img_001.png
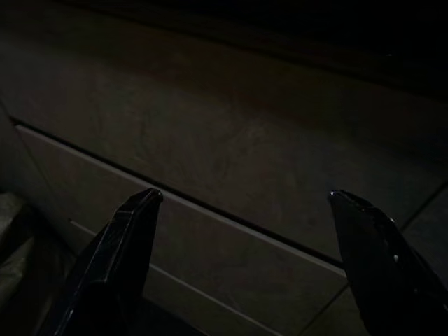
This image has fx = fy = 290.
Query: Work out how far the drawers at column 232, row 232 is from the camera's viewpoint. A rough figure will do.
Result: 13 in
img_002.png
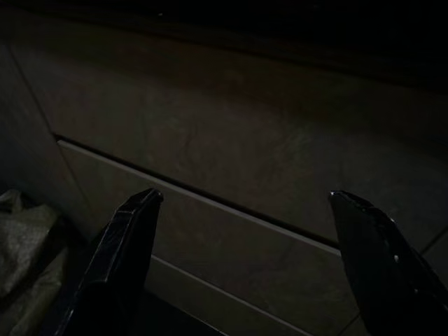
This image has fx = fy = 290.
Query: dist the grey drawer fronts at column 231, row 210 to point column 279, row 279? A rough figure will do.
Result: 5 in
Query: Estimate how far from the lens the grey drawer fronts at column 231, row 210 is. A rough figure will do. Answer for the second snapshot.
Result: 13 in
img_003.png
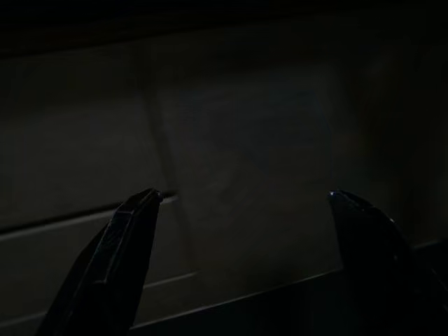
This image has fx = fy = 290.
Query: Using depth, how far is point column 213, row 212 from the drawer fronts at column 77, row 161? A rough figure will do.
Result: 7 in
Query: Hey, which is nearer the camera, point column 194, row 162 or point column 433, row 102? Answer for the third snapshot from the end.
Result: point column 433, row 102
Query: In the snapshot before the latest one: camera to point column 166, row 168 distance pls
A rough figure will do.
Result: 14 in
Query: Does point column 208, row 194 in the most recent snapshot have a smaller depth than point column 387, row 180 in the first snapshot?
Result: no
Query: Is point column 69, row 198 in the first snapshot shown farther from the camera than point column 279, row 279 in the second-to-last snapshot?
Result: yes
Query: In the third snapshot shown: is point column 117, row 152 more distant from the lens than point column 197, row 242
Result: no
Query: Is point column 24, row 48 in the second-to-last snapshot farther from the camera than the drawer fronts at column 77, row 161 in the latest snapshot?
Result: yes
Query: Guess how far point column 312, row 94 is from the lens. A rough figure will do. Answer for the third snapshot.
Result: 11 in
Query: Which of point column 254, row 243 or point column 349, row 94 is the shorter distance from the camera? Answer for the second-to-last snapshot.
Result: point column 349, row 94
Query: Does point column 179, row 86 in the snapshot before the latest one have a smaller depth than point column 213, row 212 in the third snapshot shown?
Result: yes
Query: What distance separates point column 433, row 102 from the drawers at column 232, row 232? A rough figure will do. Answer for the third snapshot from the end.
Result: 9 in
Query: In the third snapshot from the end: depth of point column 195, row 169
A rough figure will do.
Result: 11 in
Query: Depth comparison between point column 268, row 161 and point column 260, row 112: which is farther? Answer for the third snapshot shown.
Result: point column 268, row 161
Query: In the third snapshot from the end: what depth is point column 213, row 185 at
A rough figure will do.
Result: 11 in
